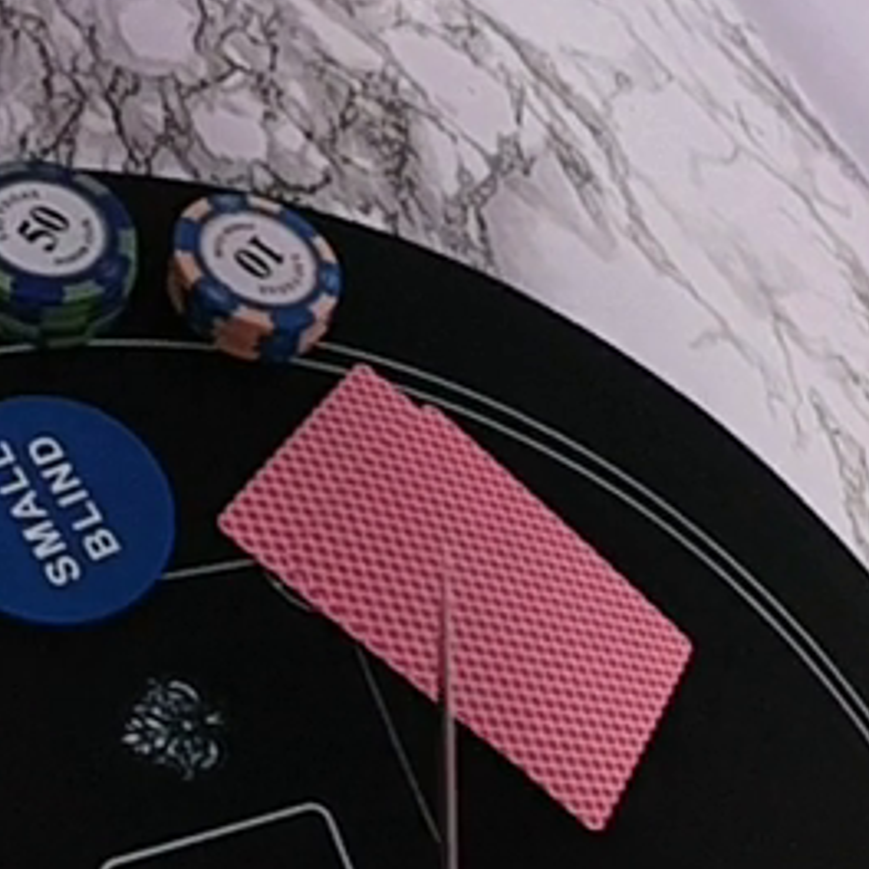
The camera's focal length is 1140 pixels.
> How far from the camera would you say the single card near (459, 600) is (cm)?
24.6
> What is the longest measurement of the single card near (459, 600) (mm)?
106
